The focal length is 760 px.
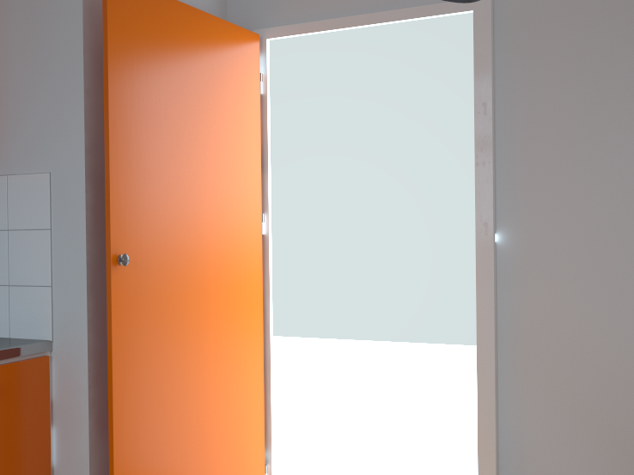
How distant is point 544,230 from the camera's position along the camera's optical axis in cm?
274

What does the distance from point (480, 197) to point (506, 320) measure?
46cm

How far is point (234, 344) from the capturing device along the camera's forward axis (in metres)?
2.94

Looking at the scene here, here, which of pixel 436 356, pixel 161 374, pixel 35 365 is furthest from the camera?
pixel 436 356

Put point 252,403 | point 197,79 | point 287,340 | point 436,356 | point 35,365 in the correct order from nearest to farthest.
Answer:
point 35,365, point 197,79, point 252,403, point 436,356, point 287,340

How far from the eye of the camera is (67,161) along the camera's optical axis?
96.0 inches

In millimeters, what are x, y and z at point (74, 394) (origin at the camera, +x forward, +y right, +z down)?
(2431, -783, 508)

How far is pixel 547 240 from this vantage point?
273 centimetres

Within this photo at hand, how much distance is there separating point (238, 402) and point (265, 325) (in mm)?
349

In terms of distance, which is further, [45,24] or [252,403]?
[252,403]

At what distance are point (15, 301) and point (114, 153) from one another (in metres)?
0.63

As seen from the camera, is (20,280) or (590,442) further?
(590,442)

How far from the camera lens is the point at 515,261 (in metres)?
2.78

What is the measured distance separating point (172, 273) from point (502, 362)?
124 cm

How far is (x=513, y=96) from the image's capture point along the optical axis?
2780 mm

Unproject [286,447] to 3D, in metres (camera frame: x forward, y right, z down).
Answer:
(8.31, -0.33, 2.30)

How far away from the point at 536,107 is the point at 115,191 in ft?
4.92

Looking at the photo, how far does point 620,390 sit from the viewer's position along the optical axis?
264 cm

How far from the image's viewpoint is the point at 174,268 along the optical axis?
8.62 feet

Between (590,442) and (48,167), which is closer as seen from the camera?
(48,167)

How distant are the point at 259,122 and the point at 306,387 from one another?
8.95m

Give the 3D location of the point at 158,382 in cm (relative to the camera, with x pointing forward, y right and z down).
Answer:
(254, -53, 49)

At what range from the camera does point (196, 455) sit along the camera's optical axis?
2.72m
